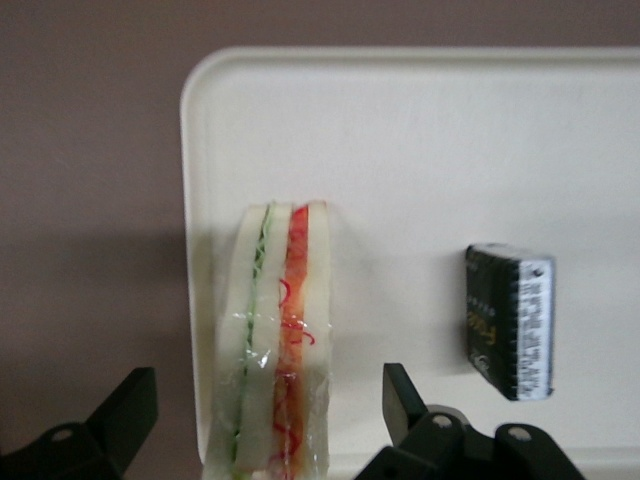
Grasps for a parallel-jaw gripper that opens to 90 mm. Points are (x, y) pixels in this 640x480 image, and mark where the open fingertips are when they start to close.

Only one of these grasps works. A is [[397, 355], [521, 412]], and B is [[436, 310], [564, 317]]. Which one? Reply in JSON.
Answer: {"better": "B", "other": "slips"}

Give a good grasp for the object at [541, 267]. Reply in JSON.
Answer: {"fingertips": [[433, 313], [567, 317]]}

